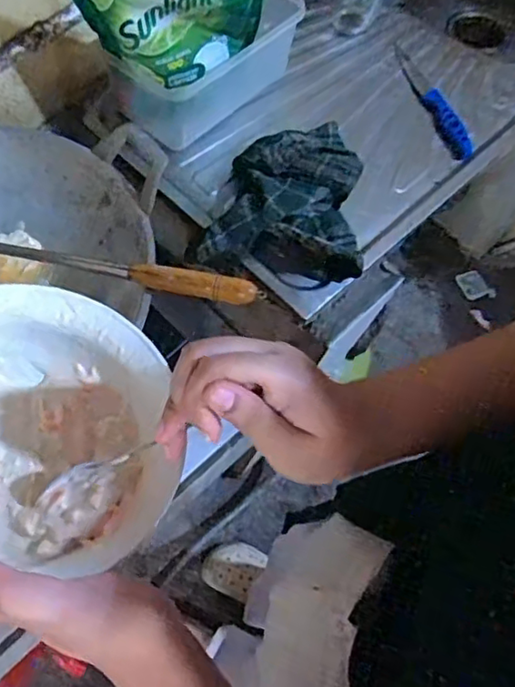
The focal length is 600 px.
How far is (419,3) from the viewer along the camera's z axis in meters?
1.155

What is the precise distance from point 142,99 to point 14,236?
237mm

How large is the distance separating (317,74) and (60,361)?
2.118 feet

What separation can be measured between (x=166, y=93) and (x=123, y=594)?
58.8 centimetres

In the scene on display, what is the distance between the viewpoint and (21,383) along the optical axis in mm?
387

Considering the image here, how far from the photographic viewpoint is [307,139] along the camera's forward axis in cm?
73.1

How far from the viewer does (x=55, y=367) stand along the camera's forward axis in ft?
1.289

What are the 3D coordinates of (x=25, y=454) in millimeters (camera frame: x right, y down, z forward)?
(-145, 69, 353)

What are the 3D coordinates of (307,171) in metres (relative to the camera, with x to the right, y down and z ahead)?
(0.052, -0.201, 0.714)

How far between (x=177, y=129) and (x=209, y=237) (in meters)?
0.160

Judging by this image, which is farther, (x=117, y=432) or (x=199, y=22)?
(x=199, y=22)

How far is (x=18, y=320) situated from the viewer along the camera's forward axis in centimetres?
37.2

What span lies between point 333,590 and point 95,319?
0.774 ft

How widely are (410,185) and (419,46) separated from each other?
0.811ft

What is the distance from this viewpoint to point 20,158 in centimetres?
65.4

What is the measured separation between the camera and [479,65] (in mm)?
888

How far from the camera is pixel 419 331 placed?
1.606 m

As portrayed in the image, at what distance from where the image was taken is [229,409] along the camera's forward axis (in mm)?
288

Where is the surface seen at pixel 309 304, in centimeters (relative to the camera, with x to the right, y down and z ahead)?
(5.2, -4.5, 69.5)
